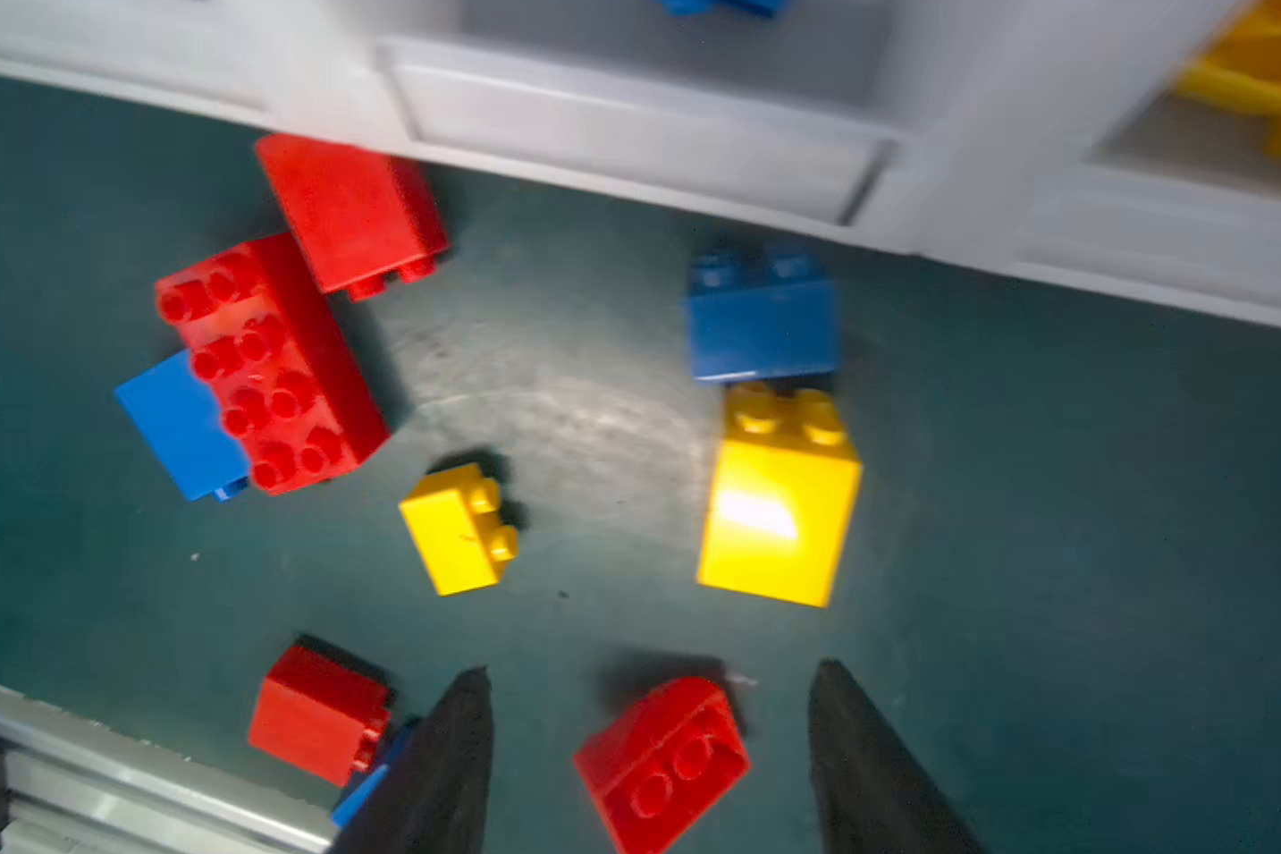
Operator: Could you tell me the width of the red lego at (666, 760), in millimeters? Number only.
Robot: 49
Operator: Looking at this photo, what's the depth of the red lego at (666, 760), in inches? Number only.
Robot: 7.5
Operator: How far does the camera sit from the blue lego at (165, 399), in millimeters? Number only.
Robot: 175
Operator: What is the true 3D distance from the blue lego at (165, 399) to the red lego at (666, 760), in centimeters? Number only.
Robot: 18.3
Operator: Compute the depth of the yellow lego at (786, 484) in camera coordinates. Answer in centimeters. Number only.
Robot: 14.1
